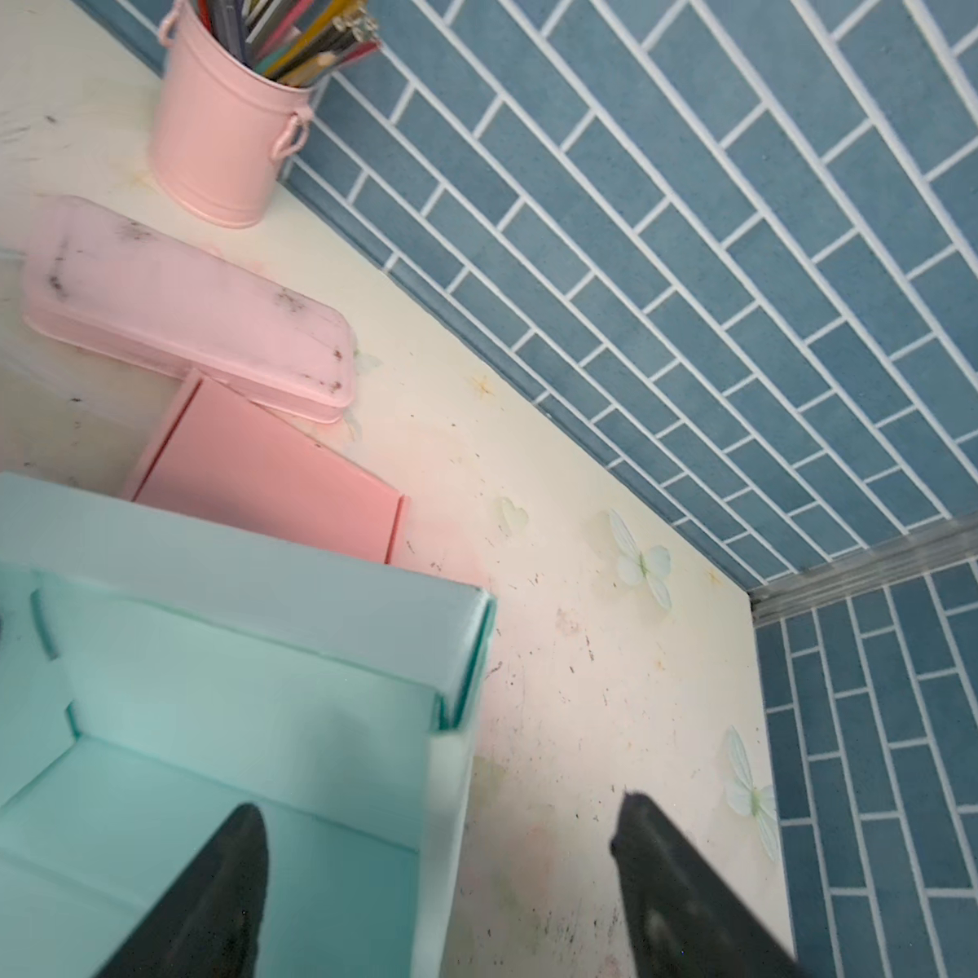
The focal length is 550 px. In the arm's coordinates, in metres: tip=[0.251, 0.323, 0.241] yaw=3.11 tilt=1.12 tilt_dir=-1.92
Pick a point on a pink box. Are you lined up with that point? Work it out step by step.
Pink box: at (228, 466)
Spot straight below the gripper: (164, 864)
Gap right in the image: about -0.017 m (as if seen from straight overhead; perspective puts the point's pixel right of the landing spot)
Gap up in the image: about 0.181 m
Image right, in the arm's axes = (cos(yaw), sin(yaw)) = (cos(3.11), sin(3.11)) = (-1.000, 0.032)
Image up, in the arm's axes = (-sin(yaw), cos(yaw)) = (-0.032, -1.000)
Move = gap right * image right + gap up * image up = -0.017 * (-1.000, 0.032) + 0.181 * (-0.032, -1.000) = (0.011, -0.182) m
Goal = tip + move = (0.251, 0.323) + (0.011, -0.182) = (0.262, 0.141) m
Distance to move = sqrt(0.011^2 + (-0.182)^2) = 0.182 m
Lined up (within 0.02 m)? 0.182 >= 0.02, so no
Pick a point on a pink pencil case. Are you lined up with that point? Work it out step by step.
Pink pencil case: at (125, 293)
Spot straight below the gripper: (164, 864)
Gap right in the image: about -0.096 m
Gap up in the image: about 0.276 m
Image right, in the arm's axes = (cos(yaw), sin(yaw)) = (cos(3.11), sin(3.11)) = (-1.000, 0.032)
Image up, in the arm's axes = (-sin(yaw), cos(yaw)) = (-0.032, -1.000)
Move = gap right * image right + gap up * image up = -0.096 * (-1.000, 0.032) + 0.276 * (-0.032, -1.000) = (0.087, -0.279) m
Goal = tip + move = (0.251, 0.323) + (0.087, -0.279) = (0.338, 0.044) m
Distance to move = sqrt(0.087^2 + (-0.279)^2) = 0.292 m
Lined up (within 0.02 m)? 0.292 >= 0.02, so no
